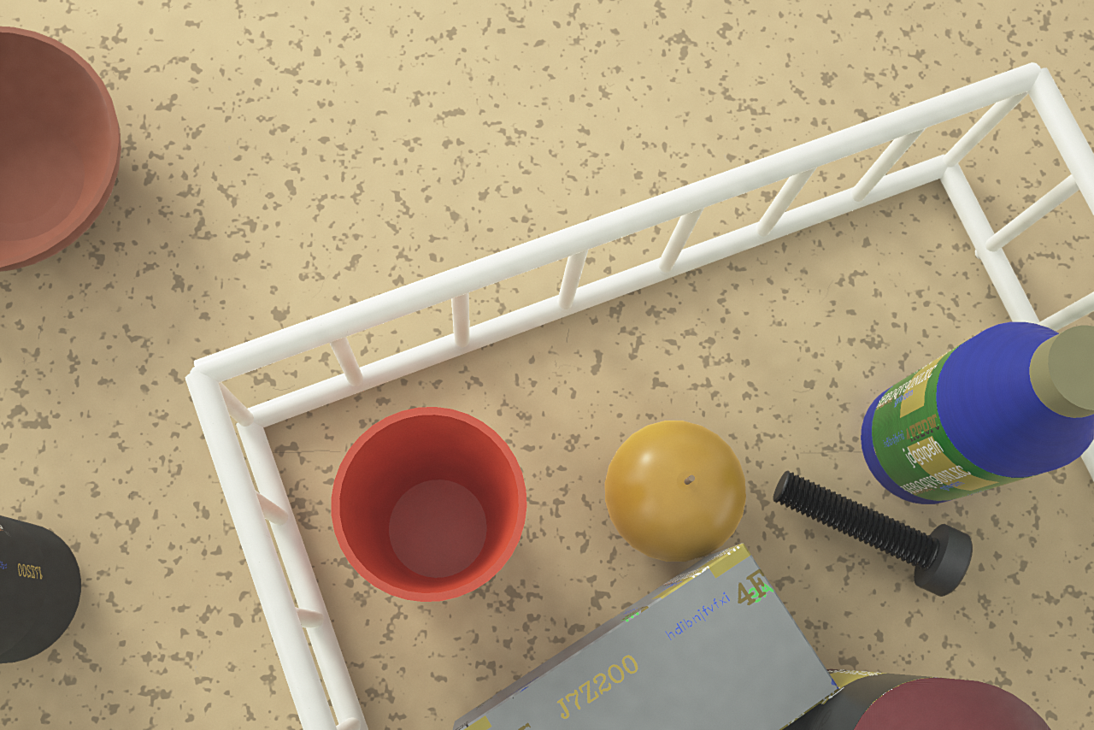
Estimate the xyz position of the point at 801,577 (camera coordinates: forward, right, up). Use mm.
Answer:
(501, 115, -96)

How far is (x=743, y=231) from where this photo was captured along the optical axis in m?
0.527

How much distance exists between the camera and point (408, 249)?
1.727ft

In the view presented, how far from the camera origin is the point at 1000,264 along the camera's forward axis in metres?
0.531

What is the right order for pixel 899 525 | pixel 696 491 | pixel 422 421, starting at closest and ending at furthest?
pixel 422 421 → pixel 696 491 → pixel 899 525

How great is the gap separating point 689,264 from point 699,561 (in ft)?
0.453

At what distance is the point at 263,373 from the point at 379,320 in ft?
0.383

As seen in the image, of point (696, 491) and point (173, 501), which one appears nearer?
point (696, 491)

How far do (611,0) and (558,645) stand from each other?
322 mm

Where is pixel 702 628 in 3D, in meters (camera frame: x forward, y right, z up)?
(0.420, 0.059, -0.100)

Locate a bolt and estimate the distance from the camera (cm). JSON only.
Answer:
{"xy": [909, 544], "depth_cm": 48.6}

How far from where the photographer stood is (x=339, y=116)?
0.541m

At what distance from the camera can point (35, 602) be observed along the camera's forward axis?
431 millimetres

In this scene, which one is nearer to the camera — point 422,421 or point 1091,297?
point 422,421

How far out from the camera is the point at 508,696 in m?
0.417

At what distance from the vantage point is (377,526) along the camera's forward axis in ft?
1.523

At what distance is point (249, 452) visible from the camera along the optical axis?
0.487m

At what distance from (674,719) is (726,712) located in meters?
0.020
